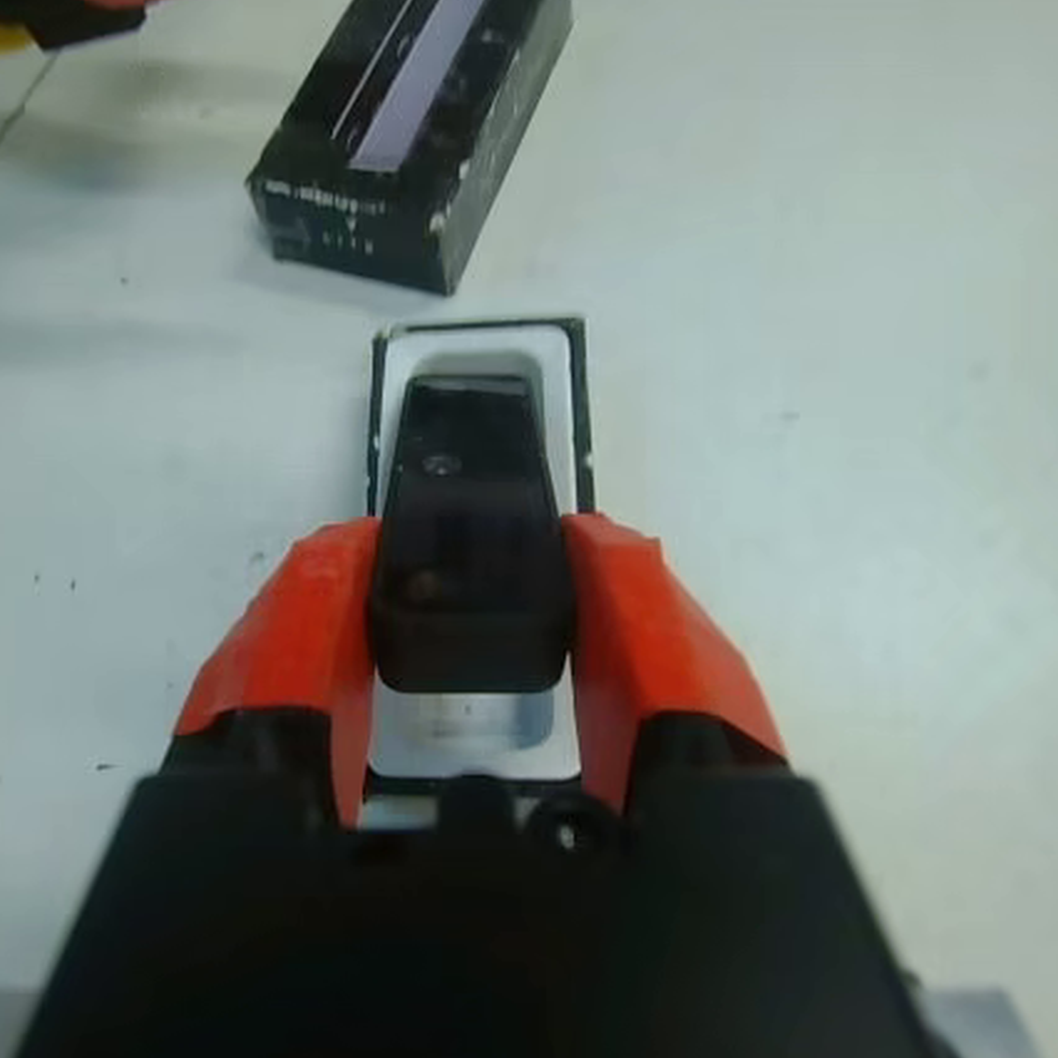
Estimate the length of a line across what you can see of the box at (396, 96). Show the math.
Actual span ≈ 5.5 cm
Edges: (319, 62), (515, 149)
Span in pixels = √((515 − 319)² + (149 − 62)²) = 214 px
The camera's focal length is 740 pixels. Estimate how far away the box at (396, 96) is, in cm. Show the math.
Depth = focal length × actual span / span in pixels = 740 × 5.5 / 214 = 19.0 cm
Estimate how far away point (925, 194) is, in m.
0.191
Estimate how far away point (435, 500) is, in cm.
11.7
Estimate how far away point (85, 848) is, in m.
0.160
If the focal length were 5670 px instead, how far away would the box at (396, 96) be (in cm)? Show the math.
Depth = focal length × actual span / span in pixels = 5670 × 5.5 / 214 = 145.7 cm
